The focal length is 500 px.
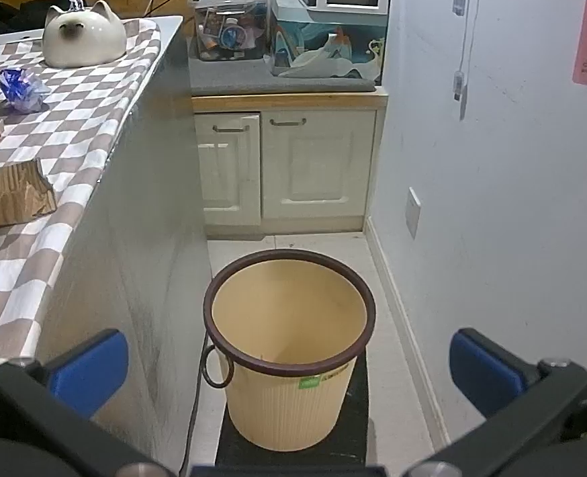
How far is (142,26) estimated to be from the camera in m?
0.96

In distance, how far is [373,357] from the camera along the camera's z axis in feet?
4.23

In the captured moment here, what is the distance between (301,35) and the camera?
1.34m

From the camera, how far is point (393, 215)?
55.85 inches

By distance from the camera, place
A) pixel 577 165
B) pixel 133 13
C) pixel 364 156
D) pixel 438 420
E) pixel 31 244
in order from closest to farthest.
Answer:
pixel 31 244 < pixel 577 165 < pixel 438 420 < pixel 364 156 < pixel 133 13

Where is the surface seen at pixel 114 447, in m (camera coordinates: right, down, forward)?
(-0.025, 0.030, 0.063)

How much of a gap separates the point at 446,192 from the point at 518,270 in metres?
0.33

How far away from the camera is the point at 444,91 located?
1.00 metres

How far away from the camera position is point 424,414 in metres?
1.14

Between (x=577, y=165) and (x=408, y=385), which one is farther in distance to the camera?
(x=408, y=385)

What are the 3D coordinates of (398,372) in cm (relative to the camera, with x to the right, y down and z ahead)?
(27.2, 35.0, 125.1)

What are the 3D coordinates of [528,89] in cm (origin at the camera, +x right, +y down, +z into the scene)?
(35.3, -21.9, 66.8)

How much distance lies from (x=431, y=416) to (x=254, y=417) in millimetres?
534

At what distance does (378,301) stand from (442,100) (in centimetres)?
65.9

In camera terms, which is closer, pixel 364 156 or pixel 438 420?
pixel 438 420

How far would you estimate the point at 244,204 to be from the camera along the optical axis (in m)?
1.60

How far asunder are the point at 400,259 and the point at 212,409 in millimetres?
639

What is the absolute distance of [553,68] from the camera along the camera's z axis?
595 millimetres

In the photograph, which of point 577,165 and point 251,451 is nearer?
point 577,165

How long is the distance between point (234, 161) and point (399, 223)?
0.53 metres

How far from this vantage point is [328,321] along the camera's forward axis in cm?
85.3

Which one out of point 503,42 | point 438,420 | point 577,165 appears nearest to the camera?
point 577,165

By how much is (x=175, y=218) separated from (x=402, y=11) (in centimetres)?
79.5
